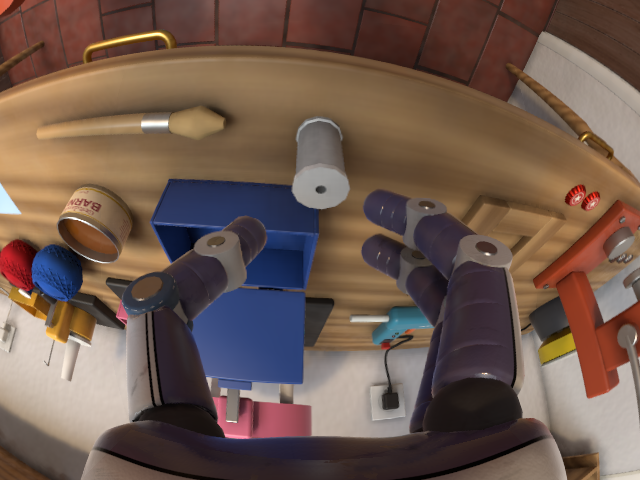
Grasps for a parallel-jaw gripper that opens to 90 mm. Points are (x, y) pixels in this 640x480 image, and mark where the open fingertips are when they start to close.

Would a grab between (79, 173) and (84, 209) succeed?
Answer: Yes

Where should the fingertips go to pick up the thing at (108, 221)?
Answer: [[69, 181], [142, 229]]

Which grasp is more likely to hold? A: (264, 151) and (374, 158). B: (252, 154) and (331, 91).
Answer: A

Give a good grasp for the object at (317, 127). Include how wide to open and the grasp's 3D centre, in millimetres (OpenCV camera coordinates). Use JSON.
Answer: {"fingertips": [[278, 156], [362, 153]], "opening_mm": 50, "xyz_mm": [0, -51, 160]}

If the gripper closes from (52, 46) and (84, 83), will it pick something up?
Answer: No

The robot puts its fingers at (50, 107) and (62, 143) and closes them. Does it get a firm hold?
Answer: No

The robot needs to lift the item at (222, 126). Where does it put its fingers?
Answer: [[108, 98], [120, 139]]

